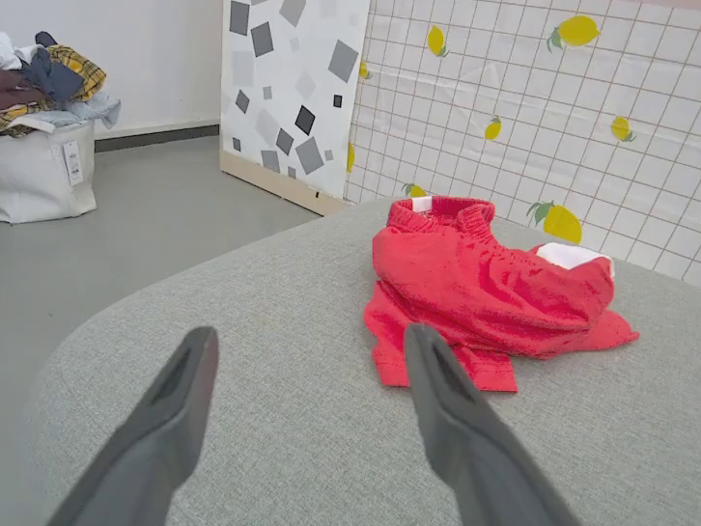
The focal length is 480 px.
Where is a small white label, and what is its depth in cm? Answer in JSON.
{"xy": [69, 147], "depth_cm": 113.7}
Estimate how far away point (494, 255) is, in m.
0.31
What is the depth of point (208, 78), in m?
1.76
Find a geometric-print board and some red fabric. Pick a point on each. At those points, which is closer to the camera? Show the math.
Geometric-print board: at (292, 38), depth ≈ 118.9 cm
Red fabric: at (511, 306), depth ≈ 28.6 cm
Compare the depths: 28.6 < 118.9
Closer: red fabric
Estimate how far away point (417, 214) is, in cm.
36.0
